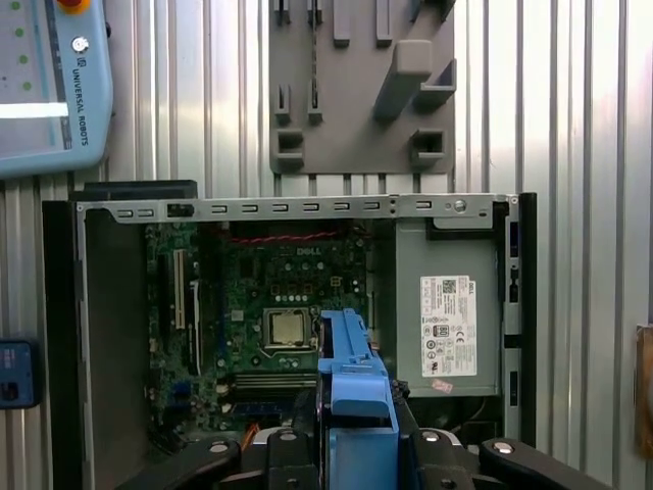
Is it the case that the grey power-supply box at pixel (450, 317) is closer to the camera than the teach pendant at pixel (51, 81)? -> yep
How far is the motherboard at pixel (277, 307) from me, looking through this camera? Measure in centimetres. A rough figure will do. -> 44 cm or so.
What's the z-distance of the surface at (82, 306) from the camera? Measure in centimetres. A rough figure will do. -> Somewhere near 30 cm.
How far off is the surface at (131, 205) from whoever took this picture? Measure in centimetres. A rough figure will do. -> Estimated at 29 cm.
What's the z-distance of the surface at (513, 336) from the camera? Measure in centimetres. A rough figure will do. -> Approximately 30 cm.
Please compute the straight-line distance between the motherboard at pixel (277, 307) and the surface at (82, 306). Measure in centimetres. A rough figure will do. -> ~20 cm
